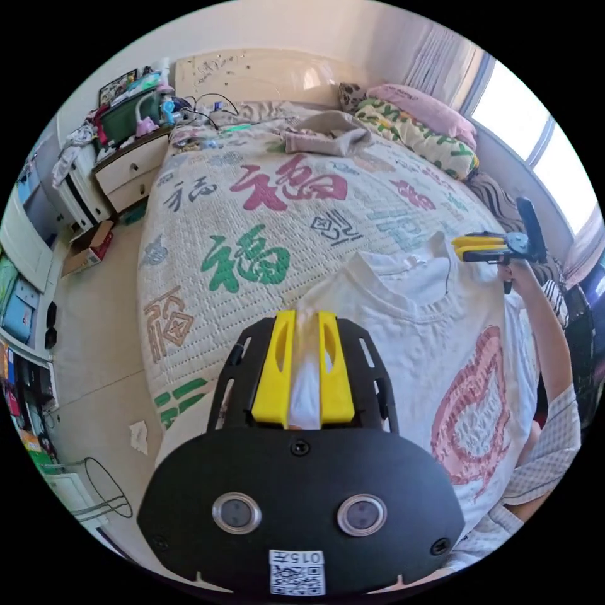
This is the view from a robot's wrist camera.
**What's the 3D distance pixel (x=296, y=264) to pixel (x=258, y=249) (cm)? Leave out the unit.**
5.5

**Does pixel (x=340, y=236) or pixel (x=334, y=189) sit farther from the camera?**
pixel (x=334, y=189)

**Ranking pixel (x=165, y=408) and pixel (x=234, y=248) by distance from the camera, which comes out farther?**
pixel (x=234, y=248)

